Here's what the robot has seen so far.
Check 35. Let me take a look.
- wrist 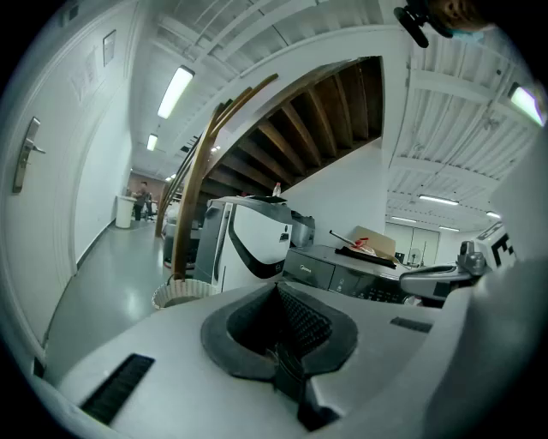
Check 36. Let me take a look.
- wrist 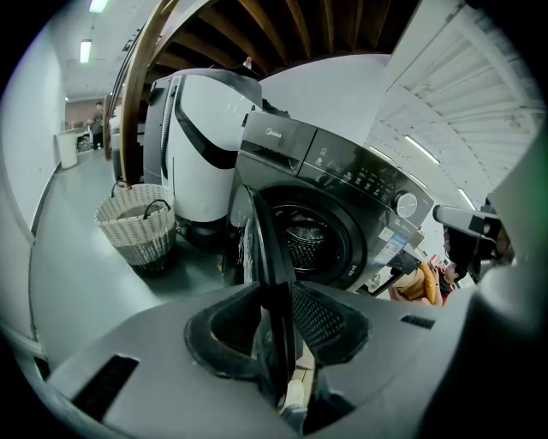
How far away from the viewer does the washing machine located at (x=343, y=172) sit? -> 0.28 metres
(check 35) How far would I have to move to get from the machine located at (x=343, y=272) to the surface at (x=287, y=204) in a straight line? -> 1.80 metres
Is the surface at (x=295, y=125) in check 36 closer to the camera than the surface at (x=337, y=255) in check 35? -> Yes
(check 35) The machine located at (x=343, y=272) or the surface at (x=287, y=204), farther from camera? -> The surface at (x=287, y=204)
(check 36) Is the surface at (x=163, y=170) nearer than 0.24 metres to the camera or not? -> No
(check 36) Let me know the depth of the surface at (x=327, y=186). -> 0.31 metres
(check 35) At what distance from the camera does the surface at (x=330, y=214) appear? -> 1.80 metres
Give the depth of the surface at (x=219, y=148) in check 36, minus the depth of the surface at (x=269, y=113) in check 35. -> -0.39 metres
